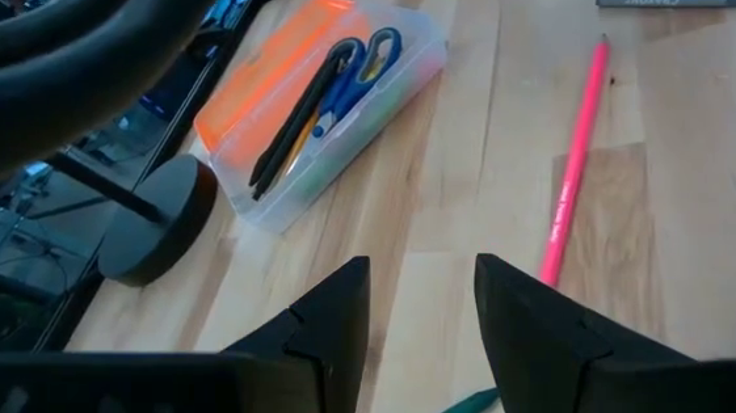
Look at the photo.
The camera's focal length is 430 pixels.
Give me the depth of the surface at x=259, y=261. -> 13.6 inches
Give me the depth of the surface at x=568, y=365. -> 2.4 inches
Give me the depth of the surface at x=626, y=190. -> 8.1 inches
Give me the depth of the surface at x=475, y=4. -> 14.5 inches
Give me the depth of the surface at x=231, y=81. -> 20.5 inches
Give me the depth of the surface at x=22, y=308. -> 93.2 inches
